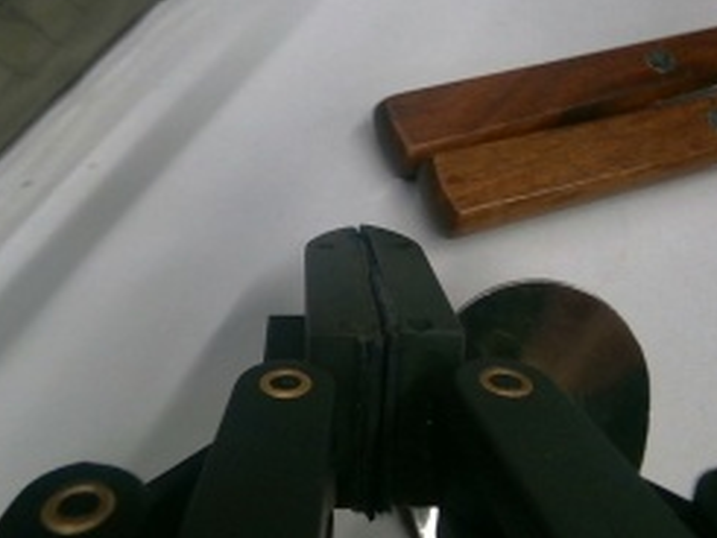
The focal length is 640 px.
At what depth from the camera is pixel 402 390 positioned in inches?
2.97

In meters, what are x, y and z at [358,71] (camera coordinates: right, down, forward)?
(0.000, -0.045, 0.142)

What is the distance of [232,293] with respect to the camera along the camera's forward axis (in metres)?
0.118

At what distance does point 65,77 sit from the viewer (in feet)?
0.416

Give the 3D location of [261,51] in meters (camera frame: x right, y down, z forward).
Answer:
(-0.022, -0.050, 0.142)

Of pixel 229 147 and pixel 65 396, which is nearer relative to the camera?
pixel 65 396

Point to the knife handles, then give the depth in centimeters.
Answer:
(633,121), 12.9 centimeters

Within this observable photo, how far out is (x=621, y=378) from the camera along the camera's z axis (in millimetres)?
99

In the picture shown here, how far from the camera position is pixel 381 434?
7.7cm

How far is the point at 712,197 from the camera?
0.138 metres

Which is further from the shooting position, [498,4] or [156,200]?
[498,4]

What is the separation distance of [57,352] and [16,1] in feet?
0.207

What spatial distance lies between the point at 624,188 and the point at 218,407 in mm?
88

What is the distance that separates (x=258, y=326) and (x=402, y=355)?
48 mm

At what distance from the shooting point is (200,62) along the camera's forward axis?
0.454 ft

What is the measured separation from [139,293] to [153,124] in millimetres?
39

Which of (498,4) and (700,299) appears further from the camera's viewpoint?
(498,4)

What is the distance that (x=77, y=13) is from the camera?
4.72 inches
